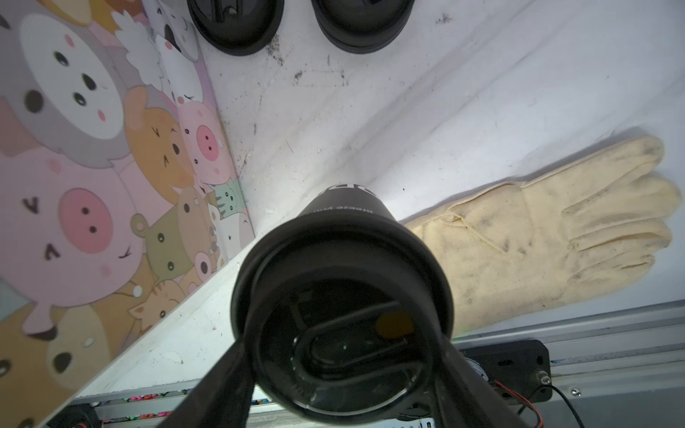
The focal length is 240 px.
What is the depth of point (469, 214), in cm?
23.1
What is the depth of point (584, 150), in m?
0.222
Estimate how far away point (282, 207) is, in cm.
26.0
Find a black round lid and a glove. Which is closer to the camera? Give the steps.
Black round lid: at (236, 24), depth ≈ 21.2 cm
Glove: at (541, 244), depth ≈ 23.3 cm
Comparison: 21.2 < 23.3
Answer: black round lid
